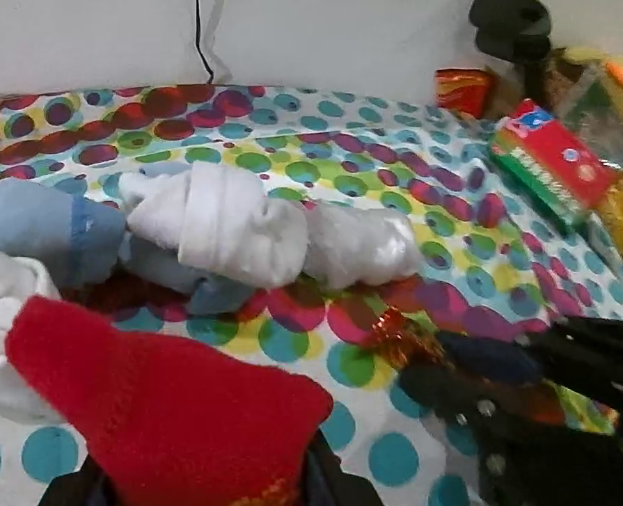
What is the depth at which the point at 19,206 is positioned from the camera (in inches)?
5.39

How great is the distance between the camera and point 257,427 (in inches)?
3.60

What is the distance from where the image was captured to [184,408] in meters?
0.09

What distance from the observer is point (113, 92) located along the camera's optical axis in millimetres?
302

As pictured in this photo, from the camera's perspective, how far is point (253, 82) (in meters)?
0.36

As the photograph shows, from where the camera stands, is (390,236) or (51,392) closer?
(51,392)

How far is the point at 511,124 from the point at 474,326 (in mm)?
228

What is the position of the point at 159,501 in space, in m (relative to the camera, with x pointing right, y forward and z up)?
(-0.032, 0.079, -0.055)

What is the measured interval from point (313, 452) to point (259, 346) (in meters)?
0.09

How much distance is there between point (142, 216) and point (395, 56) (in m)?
0.34

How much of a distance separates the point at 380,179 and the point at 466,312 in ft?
0.38

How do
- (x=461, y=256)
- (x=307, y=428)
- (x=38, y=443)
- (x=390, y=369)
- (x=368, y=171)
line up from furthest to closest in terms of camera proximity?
(x=368, y=171) > (x=461, y=256) > (x=390, y=369) > (x=38, y=443) > (x=307, y=428)

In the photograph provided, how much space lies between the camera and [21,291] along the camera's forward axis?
11.6cm

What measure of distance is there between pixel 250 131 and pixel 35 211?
0.20 meters

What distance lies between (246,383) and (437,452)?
0.388 feet

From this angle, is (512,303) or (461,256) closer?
(512,303)

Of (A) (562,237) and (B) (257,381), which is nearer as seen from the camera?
(B) (257,381)

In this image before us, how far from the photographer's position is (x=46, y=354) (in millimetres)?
76

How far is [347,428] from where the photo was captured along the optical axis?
168 mm

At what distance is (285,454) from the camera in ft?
0.30

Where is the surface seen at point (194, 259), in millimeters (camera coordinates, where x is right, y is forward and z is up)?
(-42, 149, -2)

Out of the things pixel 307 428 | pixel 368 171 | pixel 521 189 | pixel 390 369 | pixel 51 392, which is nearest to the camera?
pixel 51 392

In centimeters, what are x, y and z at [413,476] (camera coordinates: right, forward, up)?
(4.8, 16.0, -9.1)
